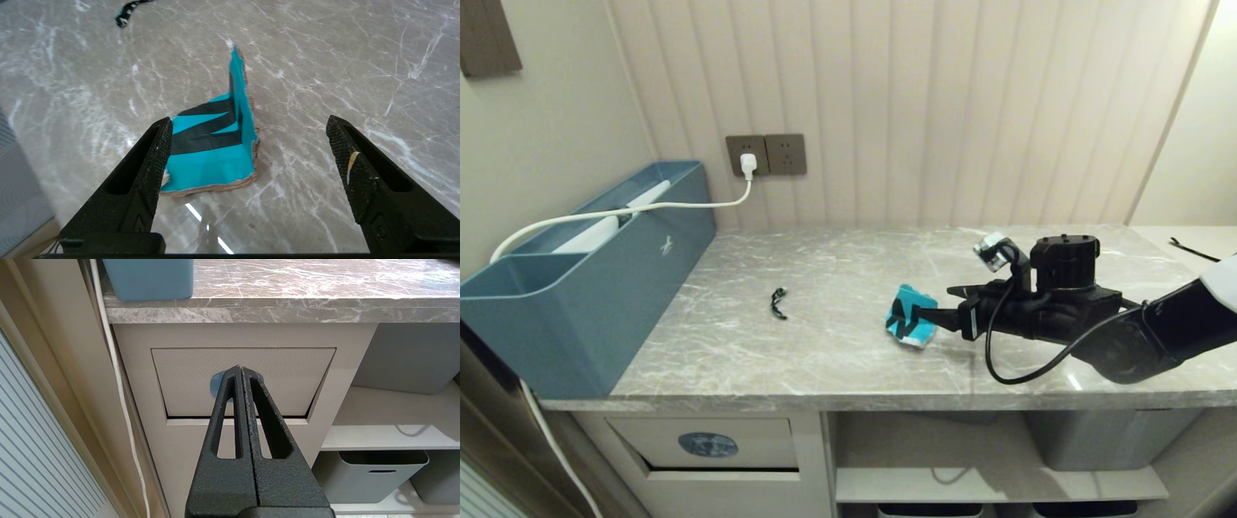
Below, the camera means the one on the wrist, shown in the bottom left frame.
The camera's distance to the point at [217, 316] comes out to 36 centimeters.
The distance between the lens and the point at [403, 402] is 81 centimeters.
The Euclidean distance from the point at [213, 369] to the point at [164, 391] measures 11 centimeters.
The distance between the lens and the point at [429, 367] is 75 centimeters.
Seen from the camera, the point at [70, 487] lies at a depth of 46 centimeters.
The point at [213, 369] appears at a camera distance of 49 centimeters.
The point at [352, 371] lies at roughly 50 centimeters from the camera.
